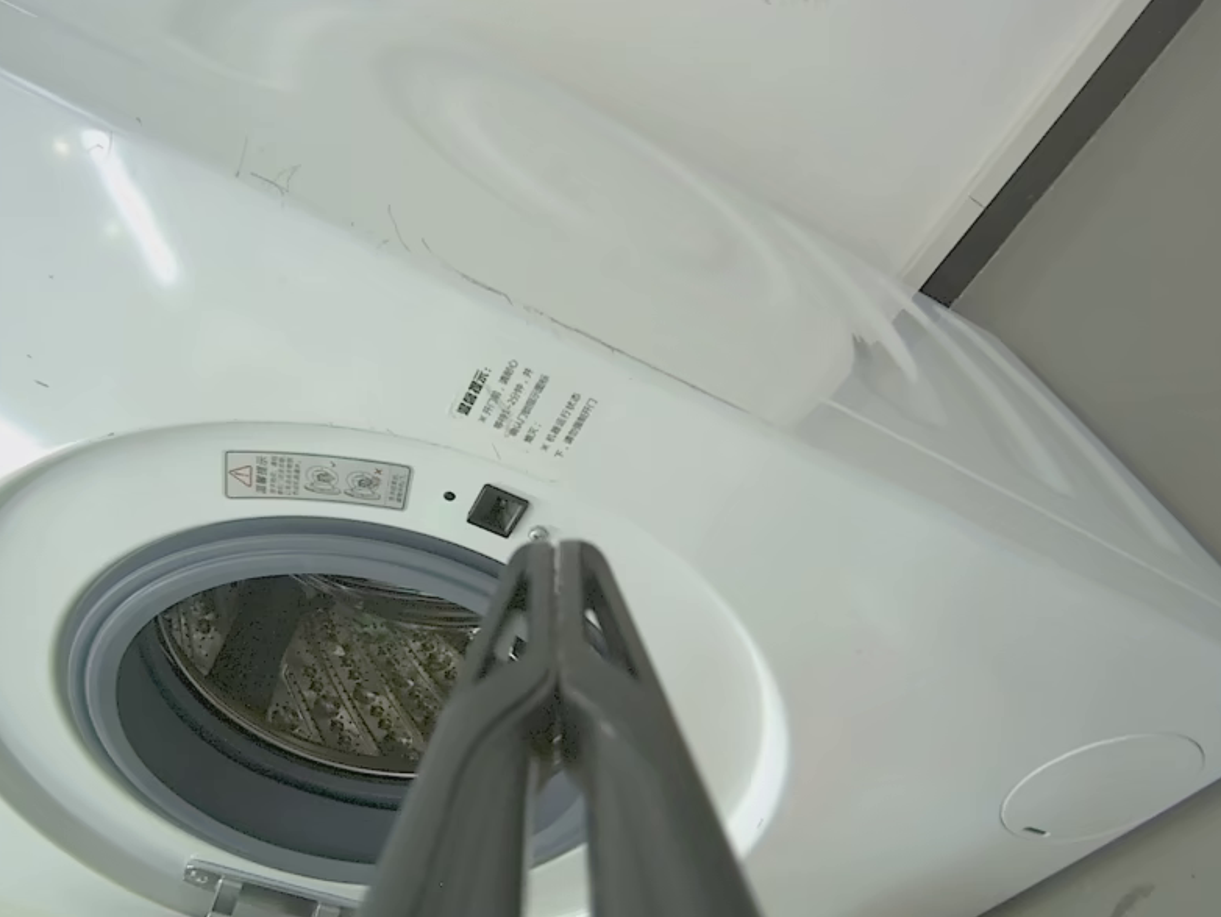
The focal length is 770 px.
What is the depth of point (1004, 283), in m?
0.811
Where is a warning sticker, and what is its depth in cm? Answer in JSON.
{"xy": [263, 472], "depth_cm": 33.9}
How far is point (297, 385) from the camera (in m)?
0.290
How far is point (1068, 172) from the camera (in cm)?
77.6
